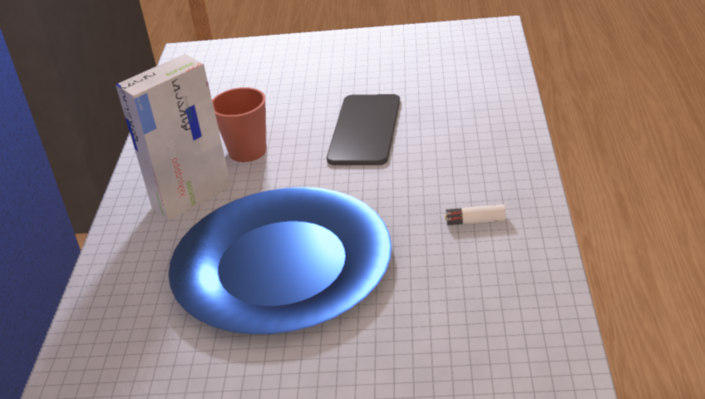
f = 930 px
sensor-to-phone @ (364,130) distance: 119.8 centimeters.
camera distance difference point (611,41) vs the battery @ (475,214): 180.9 centimeters.
lens-to-point (569,203) distance: 222.4 centimeters.
distance between the plate @ (279,260) and the phone @ (364,130): 26.0 centimeters.
depth to the box @ (175,135): 105.4 centimeters.
